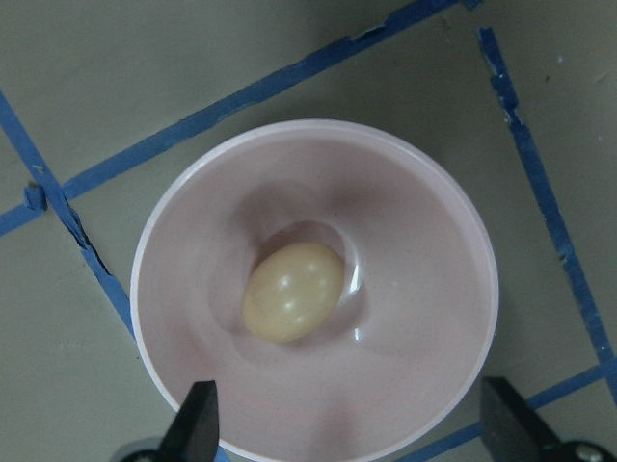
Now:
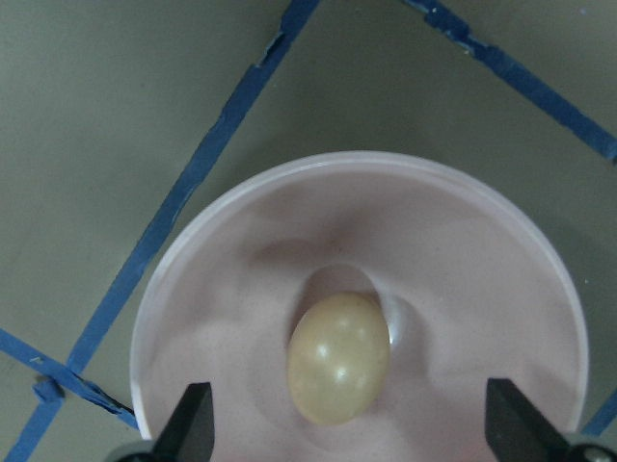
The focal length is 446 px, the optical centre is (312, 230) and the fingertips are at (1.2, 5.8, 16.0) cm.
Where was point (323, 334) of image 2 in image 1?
[291, 269]
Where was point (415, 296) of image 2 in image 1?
[370, 280]
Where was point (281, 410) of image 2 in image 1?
[224, 311]
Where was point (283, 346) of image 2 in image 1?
[252, 264]
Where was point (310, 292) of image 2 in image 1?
[295, 234]
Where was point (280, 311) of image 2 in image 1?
[263, 236]
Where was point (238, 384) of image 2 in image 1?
[203, 273]
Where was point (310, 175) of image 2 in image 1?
[353, 140]
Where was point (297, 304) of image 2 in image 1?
[280, 238]
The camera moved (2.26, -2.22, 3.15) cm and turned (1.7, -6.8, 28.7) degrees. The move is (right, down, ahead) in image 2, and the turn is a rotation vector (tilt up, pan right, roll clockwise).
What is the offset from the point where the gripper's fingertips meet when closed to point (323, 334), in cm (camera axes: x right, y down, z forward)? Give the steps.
Same point in image 1: (291, 269)
Lens distortion: small
With the camera's turn undone = (291, 269) rotated by (-1.7, 6.8, -28.7) degrees = (367, 274)
Disparity in y = 274 − 334 = -60 px
Pixels from centre = 274 − 230 = 44 px
Depth = (focal length × move down − pixels from centre × move ahead) ÷ disparity = (446 × (-2.22) − 44 × 3.15) ÷ (-60) = (-990.12 − 138.6) ÷ (-60) = -1128.72 ÷ (-60) = 18.8 cm
Right of the camera = (x − centre x) × depth ÷ focal length = (323 − 312) × 18.8 ÷ 446 = 0.5 cm
Down from the camera = (y − centre y) × depth ÷ focal length = (334 − 230) × 18.8 ÷ 446 = 4.4 cm
From the fingertips = (right, down, depth) − fingertips = (0.5, 4.4, 18.8) − (1.2, 5.8, 16.0) = (-0.7, -1.4, 2.8) cm
Would the fingertips close on that exact spot? no
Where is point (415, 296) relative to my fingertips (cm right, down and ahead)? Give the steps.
Same point in image 1: (370, 280)
Lens distortion: small
With the camera's turn undone = (370, 280) rotated by (-1.7, 6.8, -28.7) degrees = (444, 246)
Disparity in y = 246 − 296 = -50 px
Pixels from centre = 246 − 230 = 16 px
Depth = (focal length × move down − pixels from centre × move ahead) ÷ disparity = (446 × (-2.22) − 16 × 3.15) ÷ (-50) = (-990.12 − 50.4) ÷ (-50) = -1040.52 ÷ (-50) = 20.8 cm
Right of the camera = (x − centre x) × depth ÷ focal length = (415 − 312) × 20.8 ÷ 446 = 4.8 cm
Down from the camera = (y − centre y) × depth ÷ focal length = (296 − 230) × 20.8 ÷ 446 = 3.1 cm
From the fingertips = (right, down, depth) − fingertips = (4.8, 3.1, 20.8) − (1.2, 5.8, 16.0) = (3.6, -2.7, 4.8) cm
Would the fingertips close on that exact spot? no
